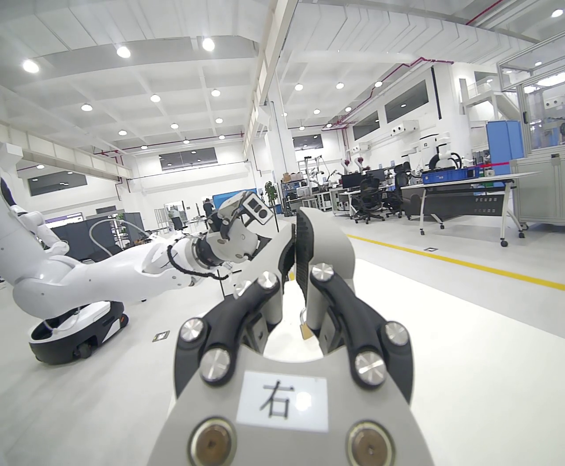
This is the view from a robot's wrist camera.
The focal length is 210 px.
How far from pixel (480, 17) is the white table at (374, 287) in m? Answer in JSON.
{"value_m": 5.02}
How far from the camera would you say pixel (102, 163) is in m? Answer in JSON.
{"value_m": 5.52}
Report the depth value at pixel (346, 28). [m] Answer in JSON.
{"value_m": 2.99}
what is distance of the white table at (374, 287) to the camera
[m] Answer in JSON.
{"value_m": 0.56}
